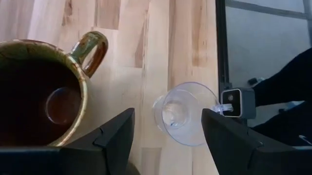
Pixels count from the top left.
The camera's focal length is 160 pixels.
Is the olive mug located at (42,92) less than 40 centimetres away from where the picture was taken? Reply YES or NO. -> YES
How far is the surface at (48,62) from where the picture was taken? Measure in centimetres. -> 16.3
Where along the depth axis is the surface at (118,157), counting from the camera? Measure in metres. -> 0.072
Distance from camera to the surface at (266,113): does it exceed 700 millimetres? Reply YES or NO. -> YES
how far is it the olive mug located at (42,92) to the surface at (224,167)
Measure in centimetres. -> 22.7
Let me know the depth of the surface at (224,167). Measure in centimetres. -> 7.9
